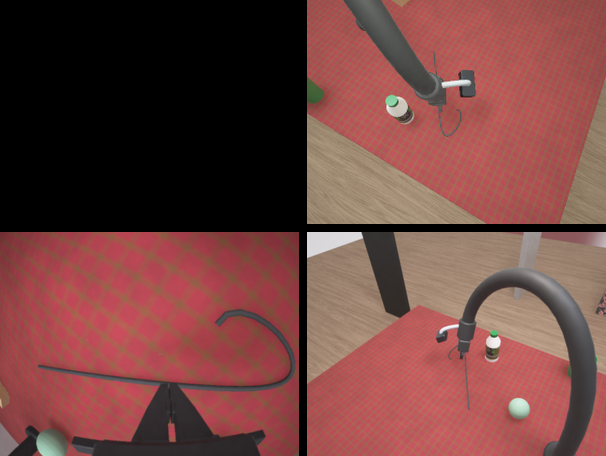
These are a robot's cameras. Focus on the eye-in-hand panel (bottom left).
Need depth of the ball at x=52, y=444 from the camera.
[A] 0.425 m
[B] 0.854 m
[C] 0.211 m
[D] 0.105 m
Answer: C
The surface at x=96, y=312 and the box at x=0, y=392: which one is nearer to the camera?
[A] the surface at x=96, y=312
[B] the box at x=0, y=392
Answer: A
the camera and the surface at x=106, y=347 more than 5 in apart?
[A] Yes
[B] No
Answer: A
